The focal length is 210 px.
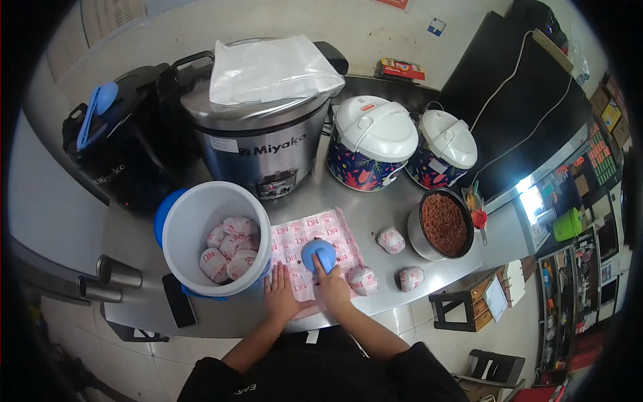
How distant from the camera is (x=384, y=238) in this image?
0.588 meters

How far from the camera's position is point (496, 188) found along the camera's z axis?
0.642 metres

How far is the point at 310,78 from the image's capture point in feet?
1.078

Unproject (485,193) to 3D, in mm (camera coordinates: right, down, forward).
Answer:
(656, -20, 645)

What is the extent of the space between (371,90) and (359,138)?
18.46 inches

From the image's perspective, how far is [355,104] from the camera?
53.7 centimetres

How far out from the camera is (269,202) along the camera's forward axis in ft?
2.054

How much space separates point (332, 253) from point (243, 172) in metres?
0.316

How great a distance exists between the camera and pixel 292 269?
1.774 feet

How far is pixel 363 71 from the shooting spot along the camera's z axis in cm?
66.1

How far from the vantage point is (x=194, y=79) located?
0.314m

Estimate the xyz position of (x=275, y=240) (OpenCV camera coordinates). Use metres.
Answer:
(-0.137, 0.119, 0.566)

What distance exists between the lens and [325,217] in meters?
0.623

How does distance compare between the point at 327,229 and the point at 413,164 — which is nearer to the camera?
the point at 327,229

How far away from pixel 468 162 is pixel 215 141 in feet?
2.482

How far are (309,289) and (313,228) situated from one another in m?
0.181

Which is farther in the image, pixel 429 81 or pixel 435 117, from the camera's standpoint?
pixel 429 81

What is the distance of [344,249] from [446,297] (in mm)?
1170

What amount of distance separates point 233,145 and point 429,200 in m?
0.597

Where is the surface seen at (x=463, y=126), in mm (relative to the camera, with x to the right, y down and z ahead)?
(499, -255, 578)

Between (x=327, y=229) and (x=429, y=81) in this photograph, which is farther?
(x=429, y=81)
